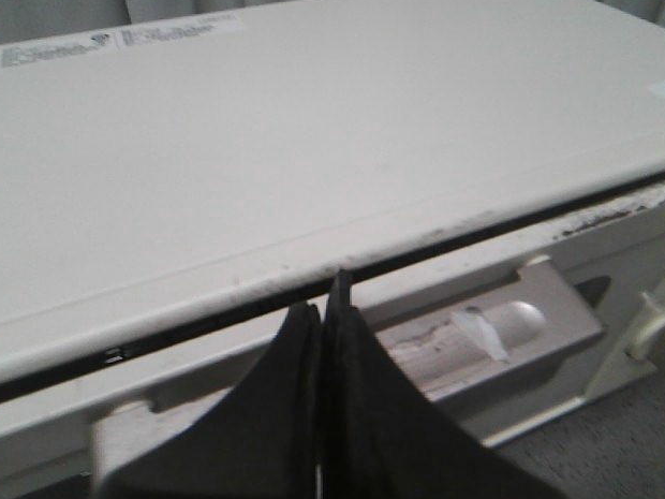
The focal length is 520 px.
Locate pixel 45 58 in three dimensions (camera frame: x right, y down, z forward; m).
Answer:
(-0.125, -0.083, 0.228)

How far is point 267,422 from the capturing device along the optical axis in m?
0.071

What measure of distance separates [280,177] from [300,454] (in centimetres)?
10.4

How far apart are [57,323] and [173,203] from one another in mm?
47

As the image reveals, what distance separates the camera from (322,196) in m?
0.152

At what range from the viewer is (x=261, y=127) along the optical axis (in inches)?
7.25

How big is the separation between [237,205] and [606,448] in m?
0.266

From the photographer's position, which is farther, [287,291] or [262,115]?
[262,115]

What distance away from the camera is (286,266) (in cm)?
12.8

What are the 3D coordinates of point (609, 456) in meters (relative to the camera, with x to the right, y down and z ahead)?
(0.153, 0.114, 0.297)

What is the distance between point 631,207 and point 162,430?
157mm

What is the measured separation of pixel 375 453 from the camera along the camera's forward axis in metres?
0.064

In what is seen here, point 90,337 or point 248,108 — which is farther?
point 248,108

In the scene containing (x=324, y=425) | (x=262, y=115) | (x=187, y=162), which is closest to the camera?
(x=324, y=425)

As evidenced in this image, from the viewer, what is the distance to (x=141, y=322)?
118 millimetres

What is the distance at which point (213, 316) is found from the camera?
132 mm

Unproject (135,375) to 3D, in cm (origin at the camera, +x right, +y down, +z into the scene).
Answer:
(-4.6, 2.9, 12.5)

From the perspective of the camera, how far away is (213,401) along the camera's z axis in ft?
0.439

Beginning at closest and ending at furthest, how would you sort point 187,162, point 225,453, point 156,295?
point 225,453 < point 156,295 < point 187,162

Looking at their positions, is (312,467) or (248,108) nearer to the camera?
(312,467)

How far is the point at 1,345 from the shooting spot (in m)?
0.112

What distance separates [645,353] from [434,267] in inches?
6.76
